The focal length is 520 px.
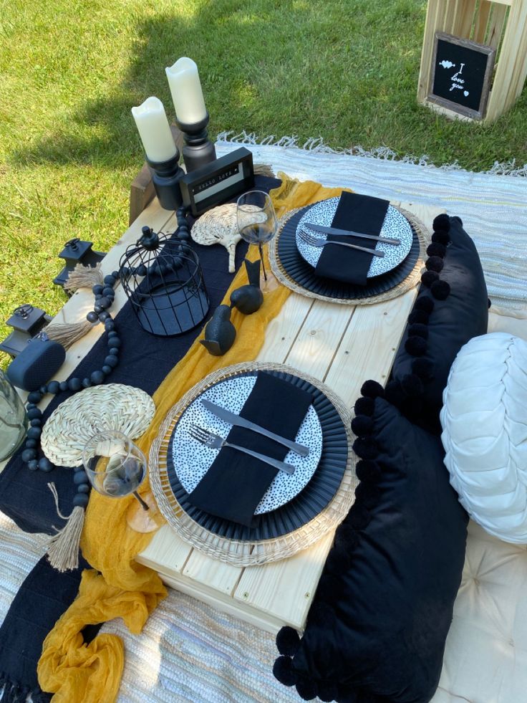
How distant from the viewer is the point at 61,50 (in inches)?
155

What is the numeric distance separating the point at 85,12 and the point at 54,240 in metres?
2.62

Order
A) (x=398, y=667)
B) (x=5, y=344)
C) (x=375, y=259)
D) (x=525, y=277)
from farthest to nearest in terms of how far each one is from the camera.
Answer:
(x=525, y=277), (x=5, y=344), (x=375, y=259), (x=398, y=667)

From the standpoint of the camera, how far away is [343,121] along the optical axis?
10.2 ft

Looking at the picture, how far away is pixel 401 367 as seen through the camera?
1355 millimetres

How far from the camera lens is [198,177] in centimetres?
177

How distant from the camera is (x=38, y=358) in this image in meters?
1.44

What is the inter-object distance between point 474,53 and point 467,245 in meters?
1.66

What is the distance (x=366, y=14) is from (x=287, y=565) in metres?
4.05

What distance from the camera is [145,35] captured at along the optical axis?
13.0 feet

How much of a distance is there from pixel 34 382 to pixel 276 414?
0.71 metres

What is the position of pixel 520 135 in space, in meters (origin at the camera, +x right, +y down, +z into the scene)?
(1.39, -1.16, 2.80)

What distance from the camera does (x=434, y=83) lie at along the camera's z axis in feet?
9.76

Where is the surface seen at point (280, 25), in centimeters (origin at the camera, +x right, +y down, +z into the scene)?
(13, -243, 387)

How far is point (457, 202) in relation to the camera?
2.57 m

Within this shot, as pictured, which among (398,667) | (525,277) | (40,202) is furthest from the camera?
(40,202)

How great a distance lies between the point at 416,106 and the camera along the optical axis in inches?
122

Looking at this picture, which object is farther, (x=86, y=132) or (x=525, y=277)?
(x=86, y=132)

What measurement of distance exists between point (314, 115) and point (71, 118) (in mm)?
1605

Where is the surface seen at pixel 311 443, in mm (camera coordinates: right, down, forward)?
(108, 209, 1174)

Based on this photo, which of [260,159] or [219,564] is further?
[260,159]

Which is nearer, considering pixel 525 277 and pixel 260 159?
pixel 525 277

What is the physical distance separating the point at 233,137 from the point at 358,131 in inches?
29.5
